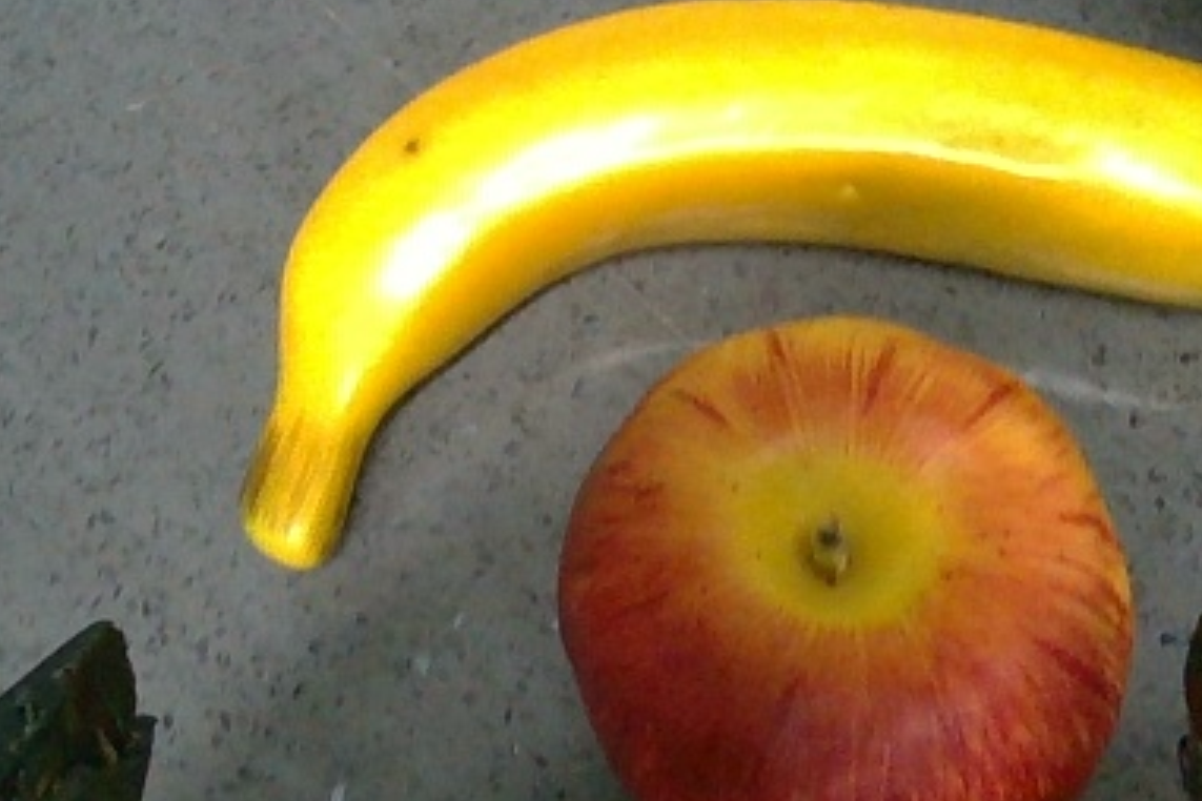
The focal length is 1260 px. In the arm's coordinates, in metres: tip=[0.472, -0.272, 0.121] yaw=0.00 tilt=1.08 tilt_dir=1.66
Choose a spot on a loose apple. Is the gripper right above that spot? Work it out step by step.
Loose apple: at (843, 607)
Going straight down, the gripper lands at: (652, 766)
Offset right in the picture ~ 0.021 m
Offset up in the picture ~ 0.015 m
Picture right, in the arm's axes = (cos(yaw), sin(yaw)) = (cos(0.00), sin(0.00)) = (1.000, 0.000)
Picture up, in the arm's axes = (-sin(yaw), cos(yaw)) = (0.000, 1.000)
Move = offset right * picture right + offset up * picture up = 0.021 * (1.000, 0.000) + 0.015 * (0.000, 1.000) = (0.021, 0.015) m
Goal = tip + move = (0.472, -0.272) + (0.021, 0.015) = (0.493, -0.257) m
Length of the move = sqrt(0.021**2 + 0.015**2) = 0.026 m
Lined up (within 0.02 m)? 0.026 >= 0.02, so no
